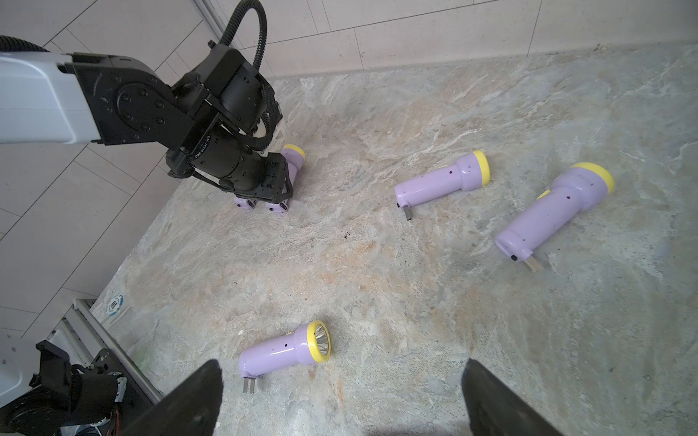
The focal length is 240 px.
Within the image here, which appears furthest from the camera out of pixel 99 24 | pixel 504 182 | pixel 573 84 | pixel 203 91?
pixel 99 24

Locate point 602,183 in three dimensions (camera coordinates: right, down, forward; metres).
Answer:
(0.281, -0.048, 0.259)

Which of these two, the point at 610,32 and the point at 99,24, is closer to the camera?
the point at 610,32

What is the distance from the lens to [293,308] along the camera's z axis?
372mm

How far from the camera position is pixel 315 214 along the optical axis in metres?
0.437

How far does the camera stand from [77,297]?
58.5 centimetres

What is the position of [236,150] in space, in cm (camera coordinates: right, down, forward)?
(-13.3, -9.9, 32.0)

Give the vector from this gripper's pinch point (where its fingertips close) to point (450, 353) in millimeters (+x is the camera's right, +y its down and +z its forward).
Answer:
(126, 78, 180)

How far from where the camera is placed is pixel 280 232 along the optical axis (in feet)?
1.471

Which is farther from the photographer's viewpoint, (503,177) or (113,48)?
(113,48)

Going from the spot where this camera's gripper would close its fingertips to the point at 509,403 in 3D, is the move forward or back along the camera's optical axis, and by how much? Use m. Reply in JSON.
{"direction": "back", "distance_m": 0.027}

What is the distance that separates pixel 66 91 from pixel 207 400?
10.06 inches

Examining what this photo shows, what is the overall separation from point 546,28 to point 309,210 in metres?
0.480

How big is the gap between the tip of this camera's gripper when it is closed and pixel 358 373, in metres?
0.235

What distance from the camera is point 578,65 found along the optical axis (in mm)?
381

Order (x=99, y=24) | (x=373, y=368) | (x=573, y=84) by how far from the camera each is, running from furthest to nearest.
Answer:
1. (x=99, y=24)
2. (x=573, y=84)
3. (x=373, y=368)

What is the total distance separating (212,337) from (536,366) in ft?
1.432

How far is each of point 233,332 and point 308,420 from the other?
6.78 inches

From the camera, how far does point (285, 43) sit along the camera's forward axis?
64.5cm

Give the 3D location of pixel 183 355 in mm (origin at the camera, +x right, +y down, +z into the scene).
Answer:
(-258, 193, 406)

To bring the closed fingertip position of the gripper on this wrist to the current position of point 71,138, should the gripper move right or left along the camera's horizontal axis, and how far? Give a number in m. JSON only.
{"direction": "left", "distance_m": 0.224}

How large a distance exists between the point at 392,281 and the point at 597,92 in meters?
0.391

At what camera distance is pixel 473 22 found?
1.419ft

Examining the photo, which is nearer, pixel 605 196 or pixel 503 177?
pixel 605 196

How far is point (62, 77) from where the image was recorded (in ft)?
0.617

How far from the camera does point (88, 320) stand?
0.536 m

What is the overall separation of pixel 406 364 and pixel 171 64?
0.837m
